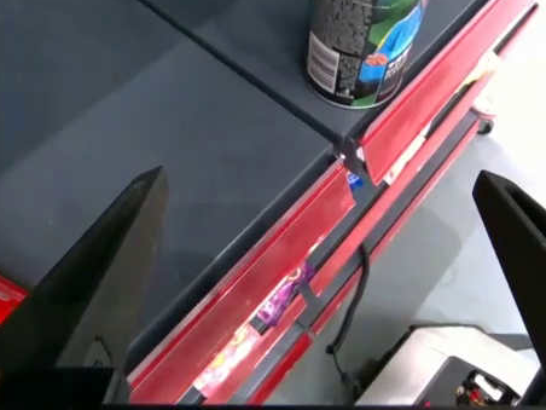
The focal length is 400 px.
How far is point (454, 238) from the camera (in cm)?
120.1
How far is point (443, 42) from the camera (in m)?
0.299
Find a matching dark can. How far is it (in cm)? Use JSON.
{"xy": [369, 7], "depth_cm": 19.7}
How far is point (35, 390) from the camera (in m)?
0.065
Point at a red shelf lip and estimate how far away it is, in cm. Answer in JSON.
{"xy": [175, 363], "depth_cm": 20.5}
